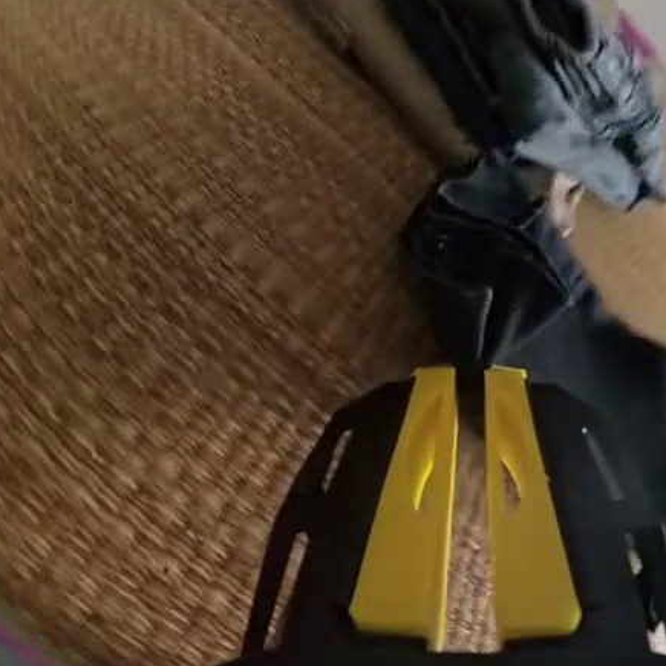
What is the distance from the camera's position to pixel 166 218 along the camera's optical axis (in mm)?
230

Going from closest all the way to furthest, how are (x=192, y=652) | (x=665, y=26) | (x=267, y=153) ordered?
(x=192, y=652)
(x=267, y=153)
(x=665, y=26)

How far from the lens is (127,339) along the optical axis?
0.195m

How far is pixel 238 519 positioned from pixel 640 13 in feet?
9.002

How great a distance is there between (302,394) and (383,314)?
7.9 cm

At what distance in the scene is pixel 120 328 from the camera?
196 millimetres

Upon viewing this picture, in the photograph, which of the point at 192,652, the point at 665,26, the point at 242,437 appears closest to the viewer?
the point at 192,652

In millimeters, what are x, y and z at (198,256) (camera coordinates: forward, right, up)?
(230, -72, 40)

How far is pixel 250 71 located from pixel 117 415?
0.266 meters

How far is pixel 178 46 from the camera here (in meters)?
0.290

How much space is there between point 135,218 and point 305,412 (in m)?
0.135

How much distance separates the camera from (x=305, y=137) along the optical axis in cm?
30.4

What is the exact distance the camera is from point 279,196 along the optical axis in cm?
27.1

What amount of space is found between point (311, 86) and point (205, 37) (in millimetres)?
98

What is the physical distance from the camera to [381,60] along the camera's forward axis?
0.342m

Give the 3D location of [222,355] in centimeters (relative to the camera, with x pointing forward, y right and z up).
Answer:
(21.2, -5.4, -1.0)

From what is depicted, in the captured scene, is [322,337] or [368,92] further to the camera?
[368,92]

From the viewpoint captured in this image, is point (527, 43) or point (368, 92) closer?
point (527, 43)

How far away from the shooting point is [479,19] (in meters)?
0.272

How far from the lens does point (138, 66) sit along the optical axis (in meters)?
0.266

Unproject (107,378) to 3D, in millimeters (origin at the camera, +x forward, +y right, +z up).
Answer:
(183, -100, -18)

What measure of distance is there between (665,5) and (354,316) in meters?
2.645
